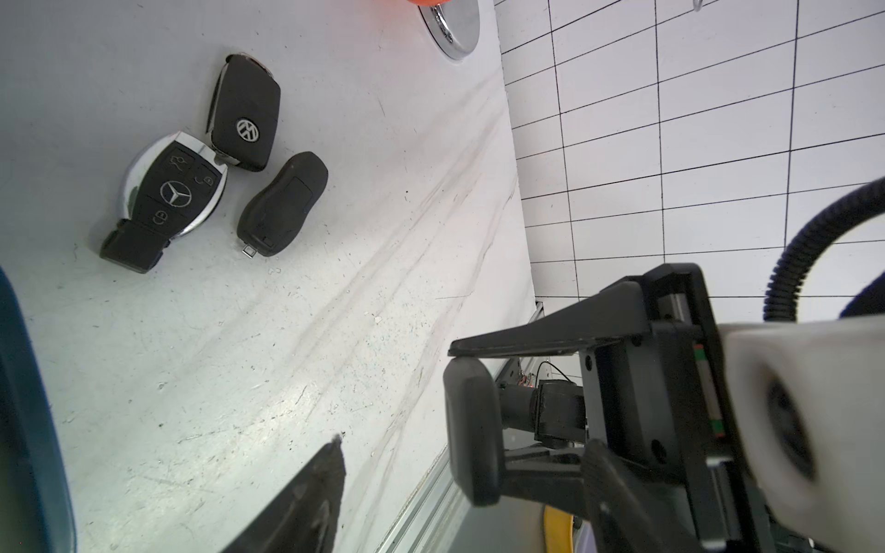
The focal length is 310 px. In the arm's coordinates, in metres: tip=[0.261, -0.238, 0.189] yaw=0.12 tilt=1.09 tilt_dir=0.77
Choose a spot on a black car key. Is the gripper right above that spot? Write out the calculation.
Black car key: at (274, 214)
Going straight down, the gripper lands at: (220, 383)
Offset right in the picture ≈ 0.017 m
Offset up in the picture ≈ 0.102 m
Picture right, in the arm's axes = (cos(yaw), sin(yaw)) = (cos(0.12), sin(0.12)) = (0.993, 0.120)
Picture up, in the arm's axes = (-sin(yaw), cos(yaw)) = (-0.120, 0.993)
Move = offset right · picture right + offset up · picture up = 0.017 · (0.993, 0.120) + 0.102 · (-0.120, 0.993) = (0.005, 0.103) m
Goal = tip + move = (0.261, -0.238) + (0.005, 0.103) = (0.266, -0.135) m
Distance to move = √(0.005² + 0.103²) = 0.103 m
Lined up (within 0.02 m)? 0.103 ≥ 0.02, so no
